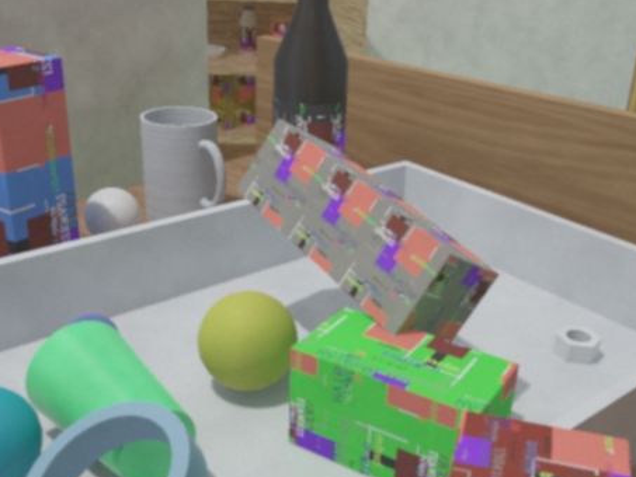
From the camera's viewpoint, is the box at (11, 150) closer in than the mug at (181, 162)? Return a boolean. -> True
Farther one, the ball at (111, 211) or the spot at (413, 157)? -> The spot at (413, 157).
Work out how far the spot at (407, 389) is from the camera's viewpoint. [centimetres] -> Approx. 47.0 centimeters.
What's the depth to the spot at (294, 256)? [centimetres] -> Approx. 81.1 centimeters.
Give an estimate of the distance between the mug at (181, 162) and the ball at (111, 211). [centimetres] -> Approx. 9.3 centimeters.
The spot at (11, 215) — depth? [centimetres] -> Approx. 69.5 centimeters.
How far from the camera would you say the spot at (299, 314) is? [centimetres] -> Approx. 70.6 centimeters.
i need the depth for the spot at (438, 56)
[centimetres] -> Approx. 274.1 centimeters.
